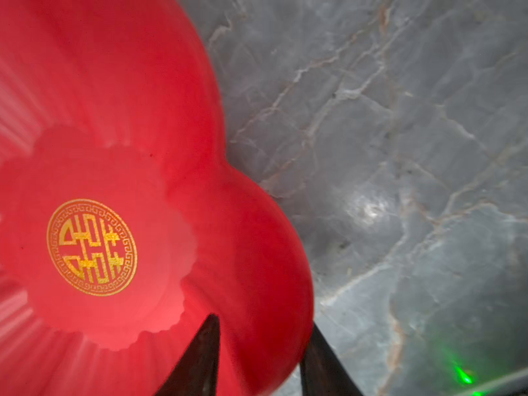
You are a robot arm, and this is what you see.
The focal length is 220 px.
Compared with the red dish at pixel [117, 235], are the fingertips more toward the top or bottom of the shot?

bottom

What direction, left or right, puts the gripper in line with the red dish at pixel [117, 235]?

left

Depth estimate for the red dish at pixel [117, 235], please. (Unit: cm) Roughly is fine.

13 cm

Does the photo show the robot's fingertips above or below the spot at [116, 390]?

above

